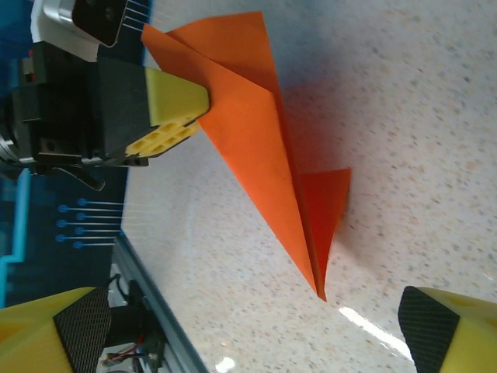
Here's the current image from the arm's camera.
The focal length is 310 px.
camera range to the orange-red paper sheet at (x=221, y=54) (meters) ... 0.192
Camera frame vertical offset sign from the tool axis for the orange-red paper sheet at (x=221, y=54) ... up
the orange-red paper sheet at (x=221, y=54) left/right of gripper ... left
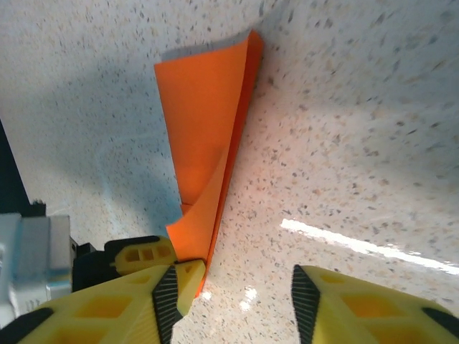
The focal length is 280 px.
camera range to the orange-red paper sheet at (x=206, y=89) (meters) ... 0.156
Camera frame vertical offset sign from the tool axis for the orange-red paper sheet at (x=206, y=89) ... up
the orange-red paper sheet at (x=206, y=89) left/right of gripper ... left
